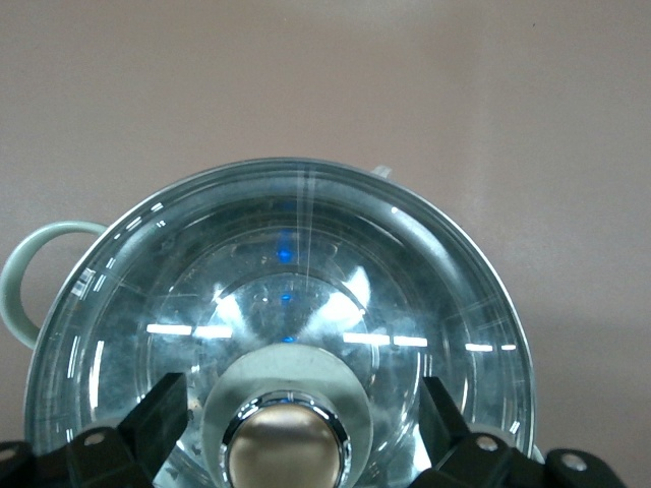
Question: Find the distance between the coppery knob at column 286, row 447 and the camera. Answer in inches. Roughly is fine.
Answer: Approx. 5 inches

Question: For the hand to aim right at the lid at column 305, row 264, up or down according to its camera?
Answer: Up

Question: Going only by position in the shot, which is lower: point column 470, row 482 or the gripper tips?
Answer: Point column 470, row 482

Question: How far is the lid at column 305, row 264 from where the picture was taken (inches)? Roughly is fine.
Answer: Approx. 8 inches

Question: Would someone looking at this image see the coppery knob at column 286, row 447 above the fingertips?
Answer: No

